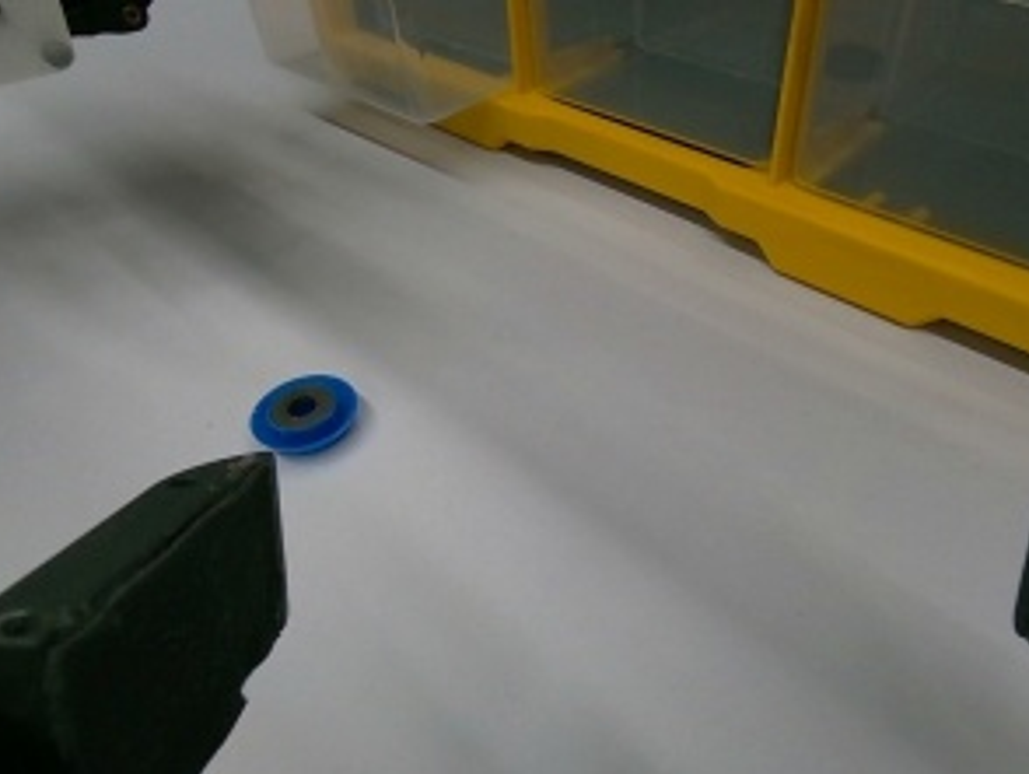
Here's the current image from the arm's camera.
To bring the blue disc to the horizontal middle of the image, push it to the right.
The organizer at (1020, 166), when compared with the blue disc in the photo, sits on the right.
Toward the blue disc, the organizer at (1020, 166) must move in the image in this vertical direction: down.
